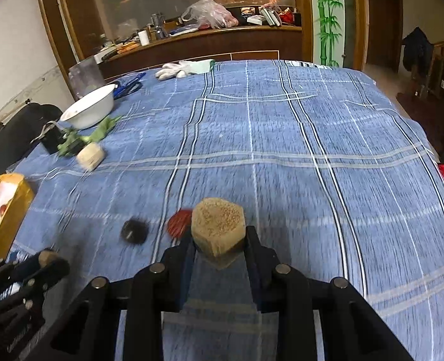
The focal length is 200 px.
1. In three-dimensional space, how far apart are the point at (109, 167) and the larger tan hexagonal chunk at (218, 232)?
197 mm
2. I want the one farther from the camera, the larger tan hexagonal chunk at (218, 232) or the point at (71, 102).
the point at (71, 102)
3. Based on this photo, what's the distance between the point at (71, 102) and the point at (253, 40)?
1329 mm
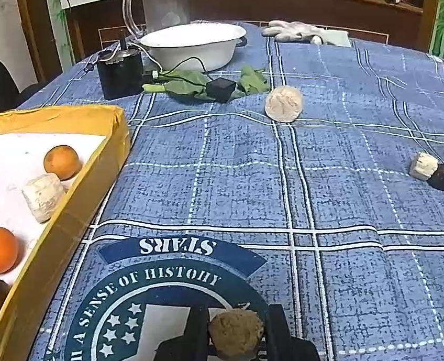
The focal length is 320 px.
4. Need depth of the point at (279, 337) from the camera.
88 mm
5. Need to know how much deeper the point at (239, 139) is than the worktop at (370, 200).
58 mm
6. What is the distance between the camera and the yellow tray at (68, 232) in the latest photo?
173 mm
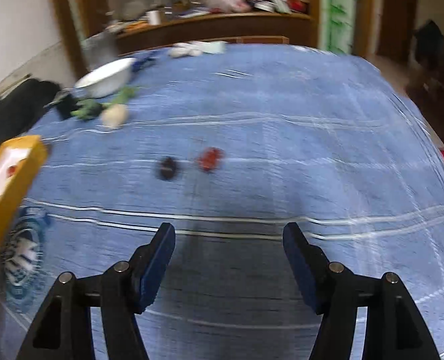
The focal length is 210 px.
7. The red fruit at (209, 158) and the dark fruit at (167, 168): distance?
41 mm
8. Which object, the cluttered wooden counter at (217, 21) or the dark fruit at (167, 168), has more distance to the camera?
the cluttered wooden counter
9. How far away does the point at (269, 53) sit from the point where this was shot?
384 mm
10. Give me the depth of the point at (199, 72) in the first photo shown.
380 mm
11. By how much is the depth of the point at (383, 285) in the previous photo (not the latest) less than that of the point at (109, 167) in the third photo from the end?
65 mm
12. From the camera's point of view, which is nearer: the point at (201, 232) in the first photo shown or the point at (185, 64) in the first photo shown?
the point at (201, 232) in the first photo shown
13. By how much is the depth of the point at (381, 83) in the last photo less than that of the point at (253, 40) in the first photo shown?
303 mm
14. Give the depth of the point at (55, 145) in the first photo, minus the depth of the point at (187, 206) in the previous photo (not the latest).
71 mm
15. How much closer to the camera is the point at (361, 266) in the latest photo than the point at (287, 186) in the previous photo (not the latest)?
107 mm
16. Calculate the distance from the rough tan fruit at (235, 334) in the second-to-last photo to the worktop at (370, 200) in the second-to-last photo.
151 mm
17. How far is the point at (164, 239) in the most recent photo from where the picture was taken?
98 mm
